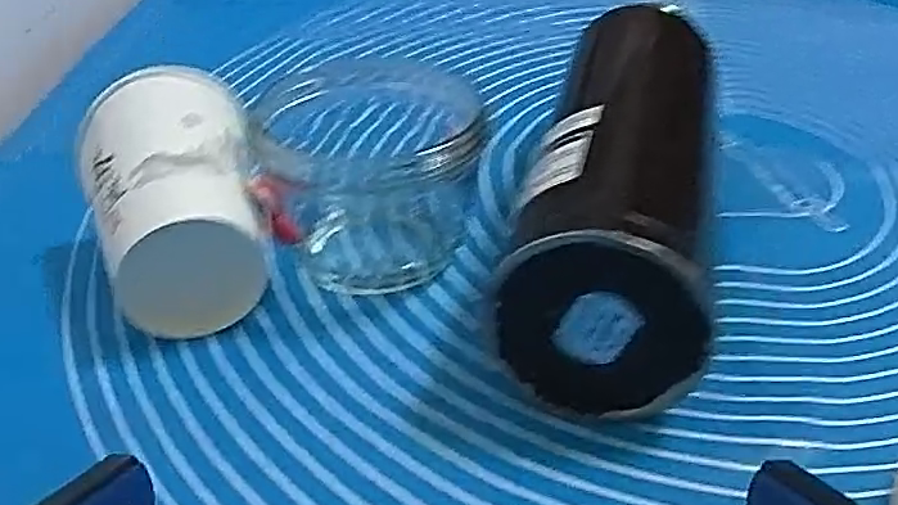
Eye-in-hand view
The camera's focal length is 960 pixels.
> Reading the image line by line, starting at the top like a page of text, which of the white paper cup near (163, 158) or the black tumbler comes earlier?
The white paper cup.
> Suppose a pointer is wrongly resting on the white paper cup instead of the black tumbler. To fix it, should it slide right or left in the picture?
Right.
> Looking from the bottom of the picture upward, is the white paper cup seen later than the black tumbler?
Yes.
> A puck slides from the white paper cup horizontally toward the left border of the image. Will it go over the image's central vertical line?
No.
